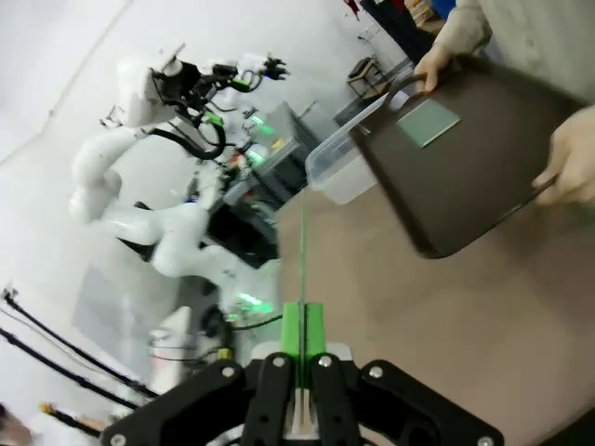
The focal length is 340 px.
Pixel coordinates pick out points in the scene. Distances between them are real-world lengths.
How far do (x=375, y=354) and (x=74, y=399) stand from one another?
2.159 m

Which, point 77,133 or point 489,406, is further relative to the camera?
point 77,133

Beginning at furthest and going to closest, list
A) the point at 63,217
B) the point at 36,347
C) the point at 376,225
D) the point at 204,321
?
1. the point at 63,217
2. the point at 36,347
3. the point at 204,321
4. the point at 376,225

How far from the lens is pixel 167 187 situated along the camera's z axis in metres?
3.331

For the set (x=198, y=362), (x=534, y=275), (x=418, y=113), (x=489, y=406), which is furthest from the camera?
(x=198, y=362)

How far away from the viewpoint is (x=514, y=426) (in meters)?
0.300

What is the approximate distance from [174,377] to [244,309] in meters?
0.420

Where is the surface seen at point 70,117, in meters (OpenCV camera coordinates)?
(-2.365, -1.189, 2.766)

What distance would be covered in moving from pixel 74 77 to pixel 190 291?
256.6 centimetres

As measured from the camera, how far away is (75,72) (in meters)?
2.508

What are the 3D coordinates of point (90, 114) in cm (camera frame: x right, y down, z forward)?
(-209.9, -118.8, 279.3)

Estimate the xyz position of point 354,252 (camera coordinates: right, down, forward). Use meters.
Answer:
(0.128, 0.046, 0.722)

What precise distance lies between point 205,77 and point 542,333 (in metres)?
0.731

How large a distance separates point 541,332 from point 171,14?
3.209m

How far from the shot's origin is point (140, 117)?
66.0 centimetres

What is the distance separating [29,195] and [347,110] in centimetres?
330.4

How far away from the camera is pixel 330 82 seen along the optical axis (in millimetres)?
3002

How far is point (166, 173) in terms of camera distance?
3240 mm

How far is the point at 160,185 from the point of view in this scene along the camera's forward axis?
10.833ft

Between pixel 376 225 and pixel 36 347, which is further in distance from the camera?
pixel 36 347

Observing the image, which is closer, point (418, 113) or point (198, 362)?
point (418, 113)

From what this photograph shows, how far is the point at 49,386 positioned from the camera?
155.9cm

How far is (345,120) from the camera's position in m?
3.305
